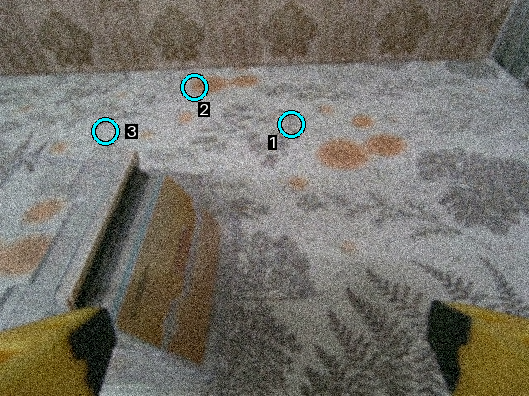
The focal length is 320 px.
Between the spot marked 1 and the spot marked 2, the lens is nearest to the spot marked 1.
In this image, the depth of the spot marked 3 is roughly 31 cm.
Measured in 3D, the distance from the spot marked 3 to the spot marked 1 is 18 cm.
